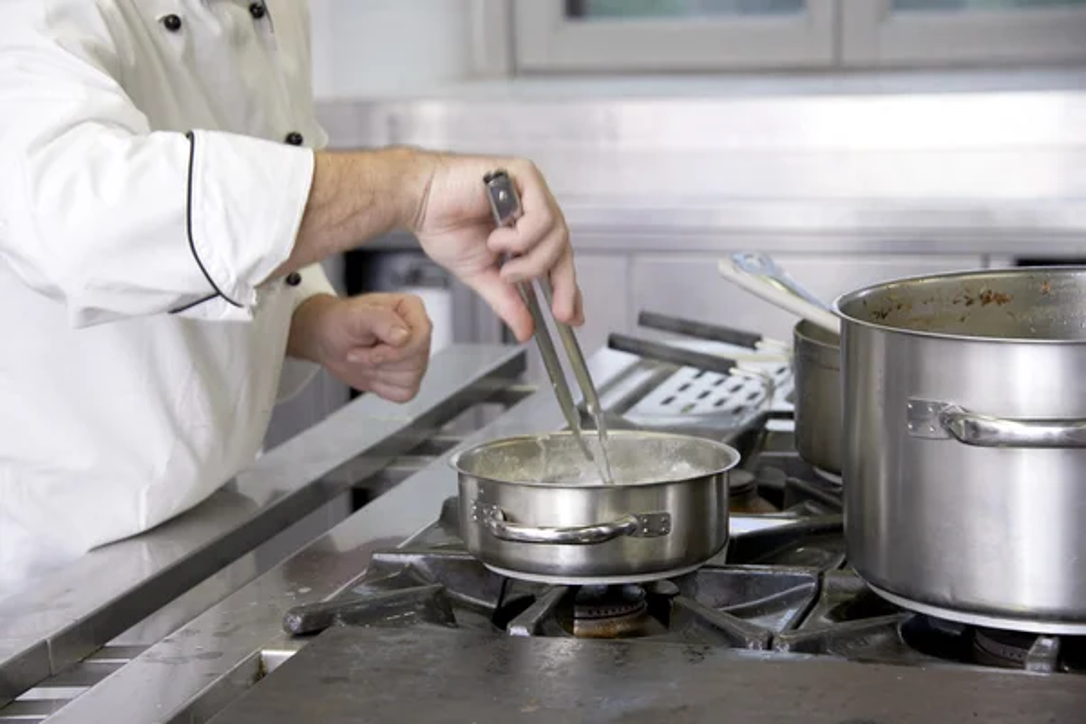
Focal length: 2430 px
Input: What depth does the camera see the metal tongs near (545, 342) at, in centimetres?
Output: 199.3 centimetres
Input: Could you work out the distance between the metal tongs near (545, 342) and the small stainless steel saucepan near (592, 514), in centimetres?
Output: 23.8 centimetres
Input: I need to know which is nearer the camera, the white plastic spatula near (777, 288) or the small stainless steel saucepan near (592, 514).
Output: The small stainless steel saucepan
